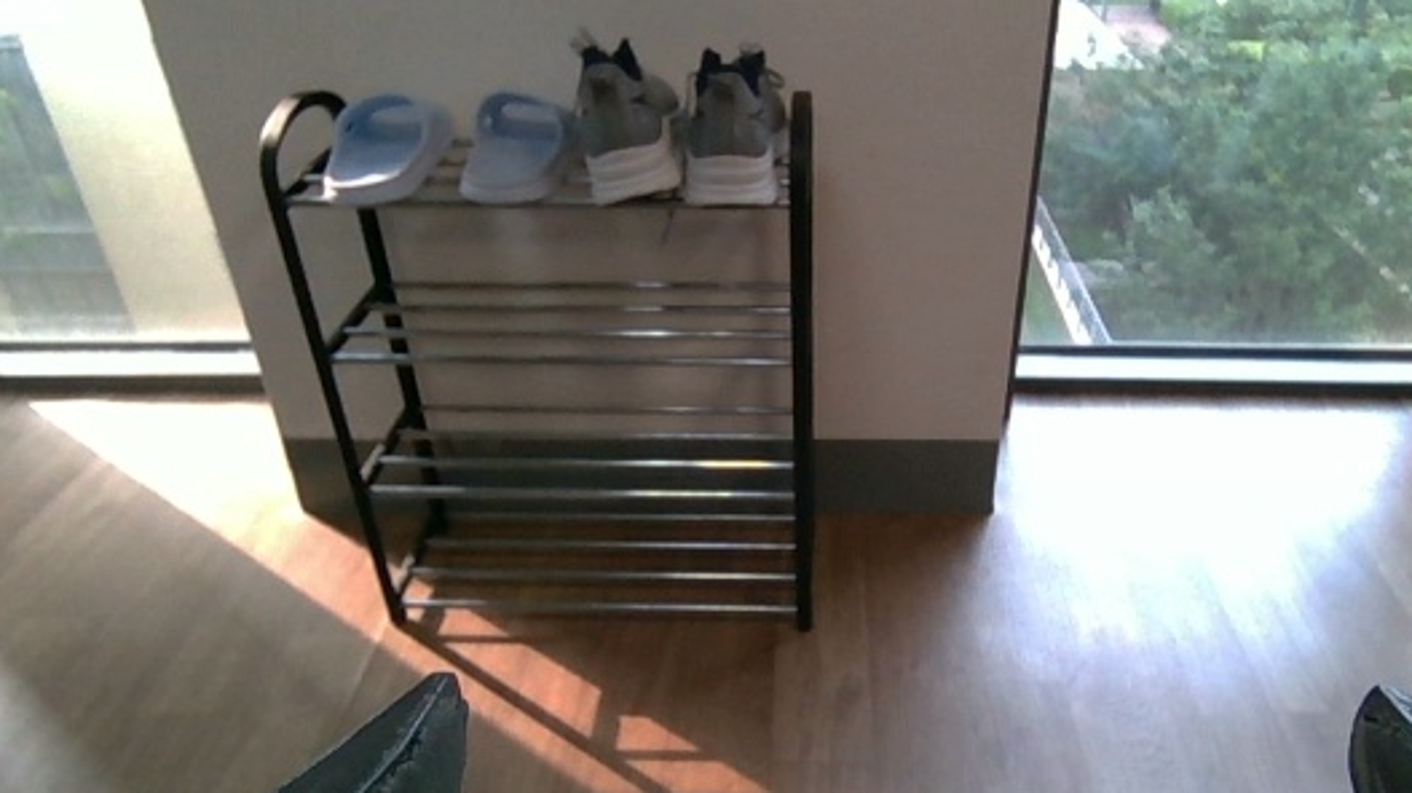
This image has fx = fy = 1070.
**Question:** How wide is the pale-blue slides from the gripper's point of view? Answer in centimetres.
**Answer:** roughly 9.8cm

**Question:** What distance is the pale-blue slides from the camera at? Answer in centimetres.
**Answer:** roughly 101.4cm

